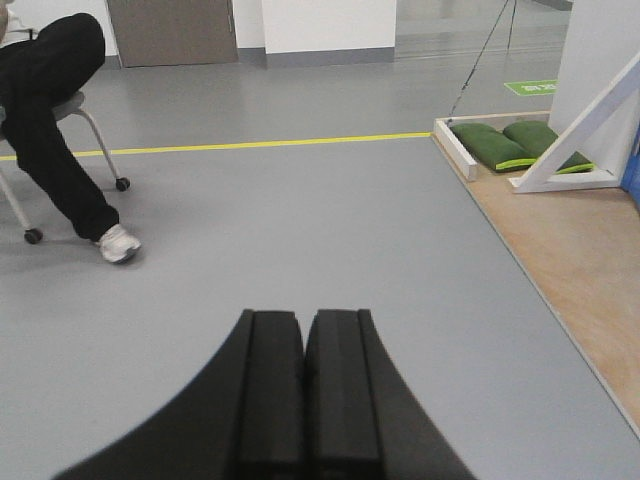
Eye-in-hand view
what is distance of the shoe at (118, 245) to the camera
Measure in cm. 168.6 cm
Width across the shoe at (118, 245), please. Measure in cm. 11.1 cm
